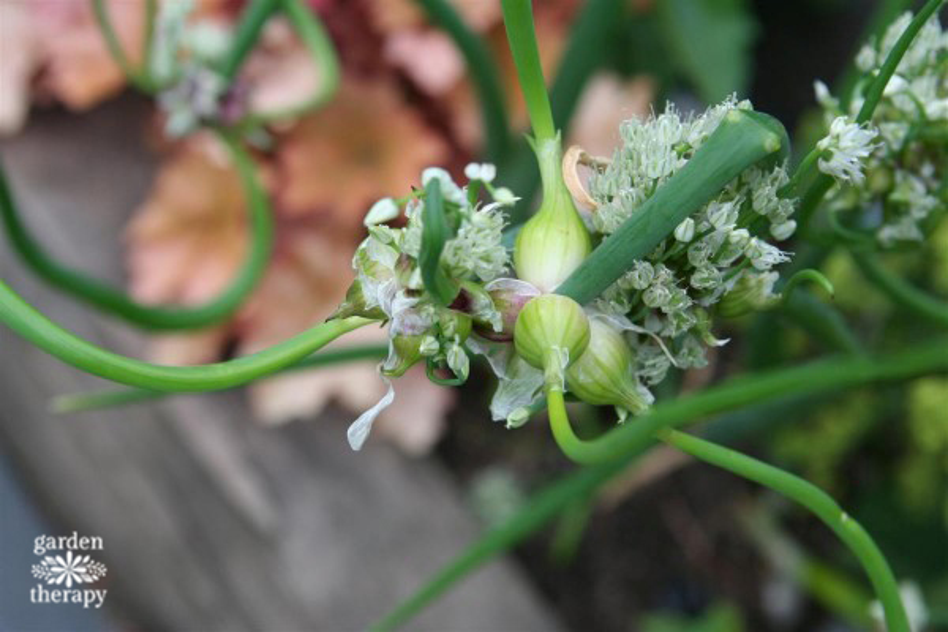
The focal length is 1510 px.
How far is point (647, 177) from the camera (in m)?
0.262
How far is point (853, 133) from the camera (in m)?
0.265
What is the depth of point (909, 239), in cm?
31.6
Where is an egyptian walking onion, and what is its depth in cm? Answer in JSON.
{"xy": [552, 253], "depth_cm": 25.8}
